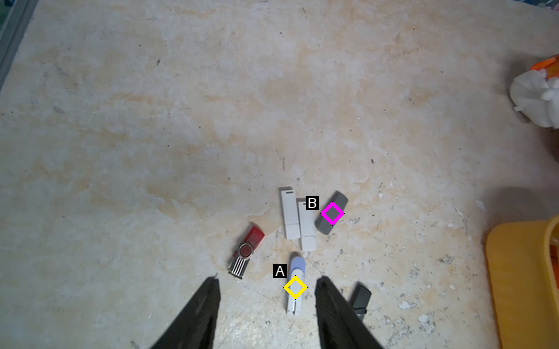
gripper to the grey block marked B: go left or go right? right
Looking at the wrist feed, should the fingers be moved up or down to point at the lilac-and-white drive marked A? down
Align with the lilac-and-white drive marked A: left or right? right
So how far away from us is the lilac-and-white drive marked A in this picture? approximately 22.0 centimetres
